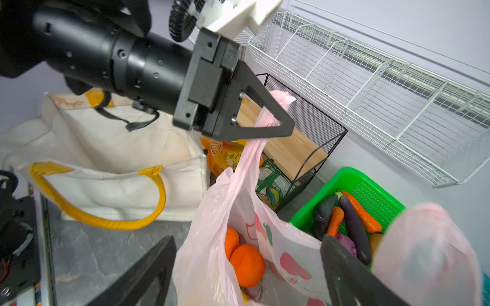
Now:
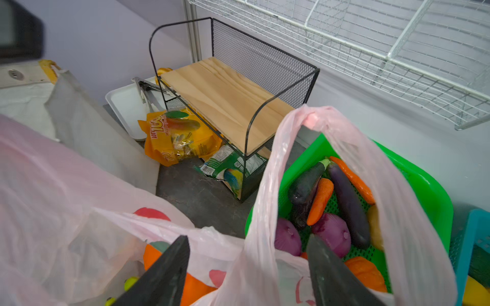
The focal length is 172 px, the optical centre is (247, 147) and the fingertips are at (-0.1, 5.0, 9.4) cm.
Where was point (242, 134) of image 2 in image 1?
[292, 166]
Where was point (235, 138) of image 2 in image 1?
[286, 167]
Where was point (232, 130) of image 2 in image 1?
[283, 161]
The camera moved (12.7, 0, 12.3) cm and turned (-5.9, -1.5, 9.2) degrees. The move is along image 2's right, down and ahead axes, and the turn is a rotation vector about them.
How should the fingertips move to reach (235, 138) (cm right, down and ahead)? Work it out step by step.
Same point in image 1: (286, 167)
Lens distortion: small
Corrected for the turn = (286, 167) rotated by (5.9, 1.5, -9.2) degrees = (292, 142)
Parallax in x = 292 - 235 = 57 px
Pixels from centre = 292 - 247 = 45 px
Depth = (focal length * move right - pixels from centre * move ahead) / parallax = (172 * 12.7 - 45 * 12.3) / 57 = (2184.4 - 553.5) / 57 = 1630.9 / 57 = 28.6 cm
Right of the camera = (x - centre x) * depth / focal length = (235 - 247) * 28.6 / 172 = -2.0 cm
Down from the camera = (y - centre y) * depth / focal length = (138 - 147) * 28.6 / 172 = -1.5 cm
Offset = (right, down, depth) - fingertips = (-2.0, -1.5, 28.6) - (-0.1, 5.0, 9.4) = (-1.9, -6.5, 19.2) cm
If I closed now, would that point be between the fingertips? no
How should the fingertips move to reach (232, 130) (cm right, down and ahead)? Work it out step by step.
Same point in image 1: (283, 161)
Lens distortion: small
Corrected for the turn = (283, 161) rotated by (5.9, 1.5, -9.2) degrees = (288, 137)
Parallax in x = 288 - 232 = 56 px
Pixels from centre = 288 - 247 = 41 px
Depth = (focal length * move right - pixels from centre * move ahead) / parallax = (172 * 12.7 - 41 * 12.3) / 56 = (2184.4 - 504.3) / 56 = 1680.1 / 56 = 30.0 cm
Right of the camera: about -2.6 cm
Down from the camera: about -2.8 cm
Offset = (right, down, depth) - fingertips = (-2.6, -2.8, 30.0) - (-0.1, 5.0, 9.4) = (-2.5, -7.8, 20.6) cm
If I closed now, would that point be between the fingertips? no
